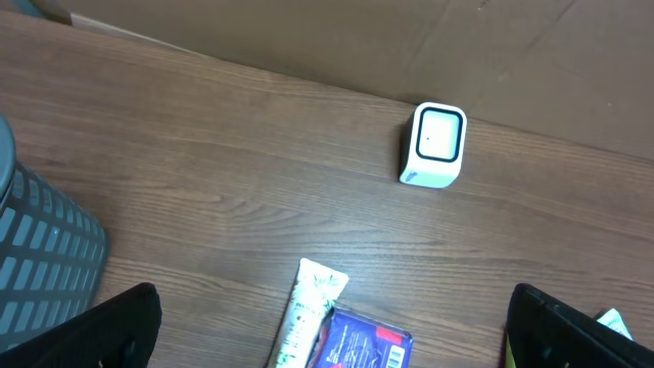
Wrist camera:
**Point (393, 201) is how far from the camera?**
0.573 meters

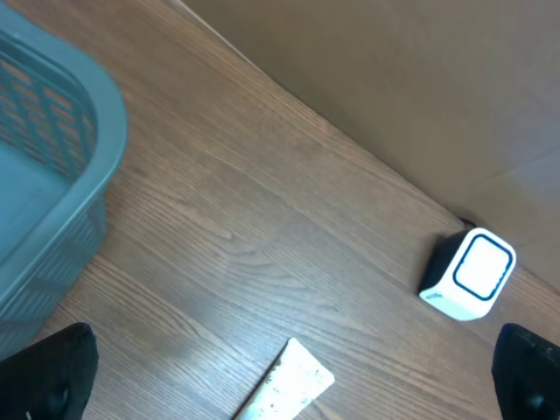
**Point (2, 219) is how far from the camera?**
0.470 meters

